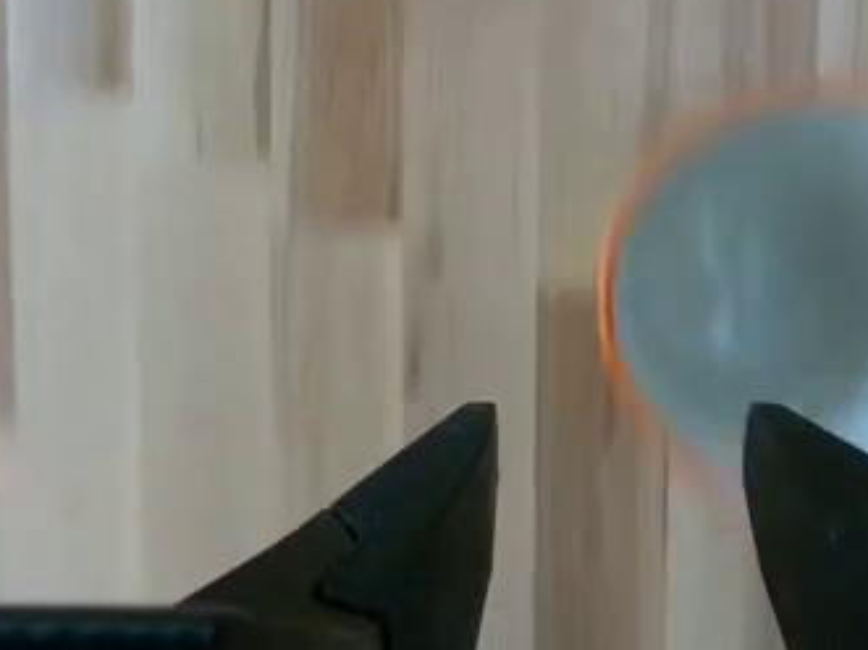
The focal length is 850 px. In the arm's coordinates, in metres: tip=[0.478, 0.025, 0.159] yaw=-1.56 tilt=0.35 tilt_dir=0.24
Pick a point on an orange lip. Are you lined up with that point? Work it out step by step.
Orange lip: pixel (698, 129)
Going straight down, the gripper lands at: (633, 352)
Gap right in the image ≈ 0.021 m
Gap up in the image ≈ 0.071 m
Image right, in the arm's axes = (cos(yaw), sin(yaw)) = (cos(-1.56), sin(-1.56)) = (0.011, -1.000)
Image up, in the arm's axes = (-sin(yaw), cos(yaw)) = (1.000, 0.011)
Move = gap right × image right + gap up × image up = 0.021 × (0.011, -1.000) + 0.071 × (1.000, 0.011) = (0.071, -0.020) m
Target = tip + move = (0.478, 0.025) + (0.071, -0.020) = (0.549, 0.005) m
Length of the move = √(0.071² + (-0.020)²) = 0.074 m
Lined up (within 0.02 m)? 0.074 ≥ 0.02, so no
